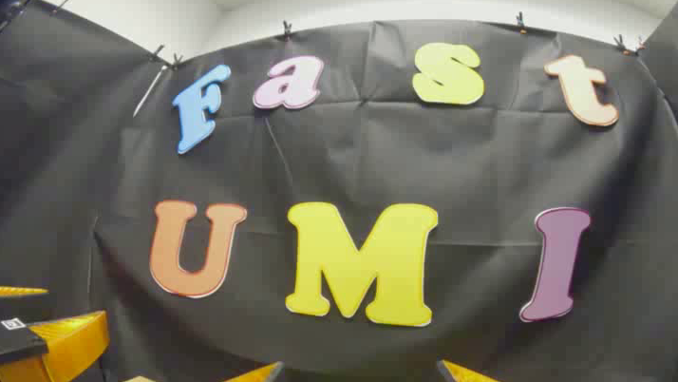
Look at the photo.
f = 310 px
<question>Which of these is closer to the viewer: the spot at pixel (326, 336) or the spot at pixel (501, 34)?
a) the spot at pixel (501, 34) b) the spot at pixel (326, 336)</question>
<answer>b</answer>
<question>If you measured from the camera, would the spot at pixel (326, 15) or the spot at pixel (424, 99) be closer?
a) the spot at pixel (326, 15) b) the spot at pixel (424, 99)</question>
<answer>b</answer>
<question>Quick sanity check: the spot at pixel (509, 47) more than 1800 mm out from the camera?
a) No b) Yes</question>
<answer>a</answer>
<question>How far would I have to move to get from the spot at pixel (509, 47) to the spot at pixel (197, 349) in a straight line?
a) 1427 mm b) 2018 mm c) 2853 mm</question>
<answer>a</answer>
<question>400 mm — is the spot at pixel (197, 349) closer than that to the camera?
a) No b) Yes</question>
<answer>a</answer>
<question>I need to know if the spot at pixel (423, 53) is closer than 2000 mm to the camera.
a) No b) Yes</question>
<answer>b</answer>
